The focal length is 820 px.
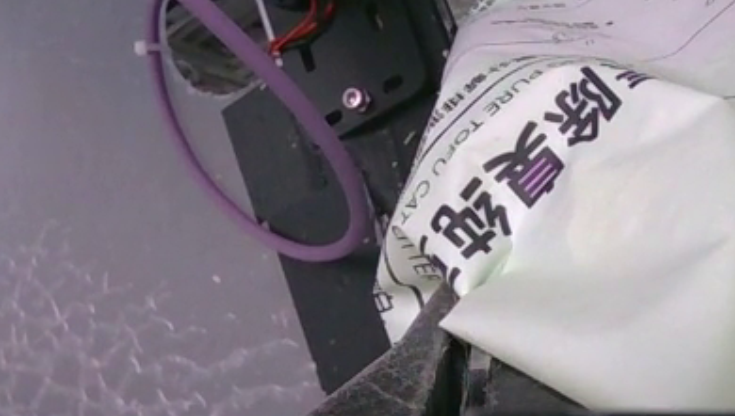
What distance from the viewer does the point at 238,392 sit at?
416mm

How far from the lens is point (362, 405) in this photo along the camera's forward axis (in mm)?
91

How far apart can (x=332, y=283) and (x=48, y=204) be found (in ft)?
0.665

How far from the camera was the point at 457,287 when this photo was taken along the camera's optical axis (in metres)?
0.127

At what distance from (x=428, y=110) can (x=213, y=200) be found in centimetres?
12.8

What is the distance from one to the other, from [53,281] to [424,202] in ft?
1.331

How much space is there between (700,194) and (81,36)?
17.79 inches

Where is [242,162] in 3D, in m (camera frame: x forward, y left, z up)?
(0.428, 0.061, 0.023)

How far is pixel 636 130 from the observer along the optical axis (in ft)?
0.386

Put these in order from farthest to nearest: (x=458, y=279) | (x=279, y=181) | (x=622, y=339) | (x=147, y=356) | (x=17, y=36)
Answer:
(x=17, y=36), (x=147, y=356), (x=279, y=181), (x=458, y=279), (x=622, y=339)

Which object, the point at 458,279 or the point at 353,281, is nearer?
the point at 458,279

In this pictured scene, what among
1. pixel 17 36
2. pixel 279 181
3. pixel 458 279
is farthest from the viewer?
pixel 17 36

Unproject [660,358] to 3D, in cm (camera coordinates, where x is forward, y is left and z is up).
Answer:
(10.2, -3.8, -2.0)

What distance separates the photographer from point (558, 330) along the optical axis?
0.110 metres

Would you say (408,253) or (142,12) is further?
(142,12)

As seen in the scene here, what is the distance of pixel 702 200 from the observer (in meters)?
0.110

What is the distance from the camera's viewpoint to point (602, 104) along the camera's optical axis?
0.400ft

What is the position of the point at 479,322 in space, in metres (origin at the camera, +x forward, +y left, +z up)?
(0.117, -0.016, -0.017)

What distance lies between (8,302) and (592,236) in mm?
466

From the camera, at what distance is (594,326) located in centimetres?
10.8

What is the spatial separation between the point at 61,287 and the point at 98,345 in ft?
0.146

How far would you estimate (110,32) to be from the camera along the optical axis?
0.488 m

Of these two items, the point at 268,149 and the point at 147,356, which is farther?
the point at 147,356
